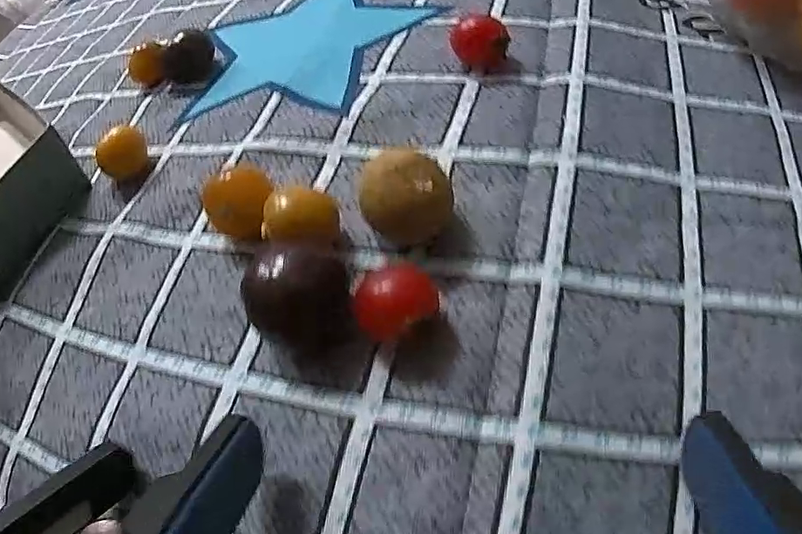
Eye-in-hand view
Is the tan round fruit located at column 404, row 190 narrower than a width of 0.5 inches?
no
Is the gripper opening of 2 inches too narrow to fit around the red cherry tomato located at column 398, row 295?
no
Relative to the blue star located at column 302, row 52, is the tan round fruit located at column 404, row 190 up or down in the image?
down
quick depth q: does the blue star need to go farther from the cam or closer to the cam to get to the tan round fruit located at column 404, row 190?
closer
Would carrying the blue star to the red cherry tomato located at column 398, row 295 move it farther from the camera or closer to the camera?
closer
In this photo, would you say the red cherry tomato located at column 398, row 295 is down or up from the tan round fruit located at column 404, row 190?
down
